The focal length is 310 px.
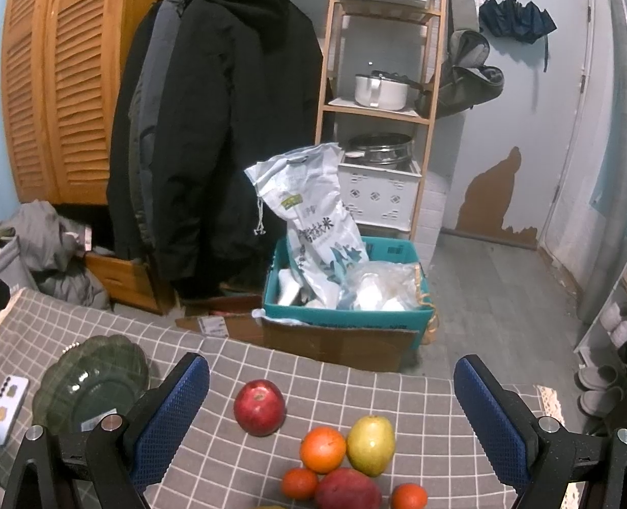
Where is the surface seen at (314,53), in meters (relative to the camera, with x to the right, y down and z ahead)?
(-0.006, -0.625, 0.828)

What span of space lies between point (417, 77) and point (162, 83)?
0.783 m

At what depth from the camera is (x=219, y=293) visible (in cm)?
101.9

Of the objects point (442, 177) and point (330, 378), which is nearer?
point (330, 378)

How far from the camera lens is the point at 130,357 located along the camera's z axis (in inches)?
16.31

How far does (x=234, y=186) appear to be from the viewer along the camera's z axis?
0.705 meters

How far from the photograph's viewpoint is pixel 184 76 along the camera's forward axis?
0.547 meters

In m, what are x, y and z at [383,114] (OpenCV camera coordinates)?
(0.174, -0.361, 0.736)

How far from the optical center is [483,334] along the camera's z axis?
1027mm

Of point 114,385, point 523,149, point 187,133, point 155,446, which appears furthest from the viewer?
point 523,149

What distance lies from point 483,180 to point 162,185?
153.6cm

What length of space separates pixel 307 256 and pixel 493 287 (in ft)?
3.430

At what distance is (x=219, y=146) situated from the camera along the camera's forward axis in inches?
24.71

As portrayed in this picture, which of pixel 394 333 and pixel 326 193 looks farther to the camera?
pixel 326 193

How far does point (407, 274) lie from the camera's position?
59.9 centimetres

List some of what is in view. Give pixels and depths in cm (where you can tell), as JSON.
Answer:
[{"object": "teal crate", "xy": [346, 309], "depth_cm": 64.7}, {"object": "red mango", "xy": [347, 495], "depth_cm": 25.5}, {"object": "white phone", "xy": [4, 409]}, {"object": "bowl", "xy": [92, 386], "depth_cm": 39.5}, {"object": "red apple", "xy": [260, 407], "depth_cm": 35.3}, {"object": "pear", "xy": [372, 444], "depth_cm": 31.6}]

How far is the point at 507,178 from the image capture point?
1440 millimetres

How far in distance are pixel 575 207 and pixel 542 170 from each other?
28.4cm
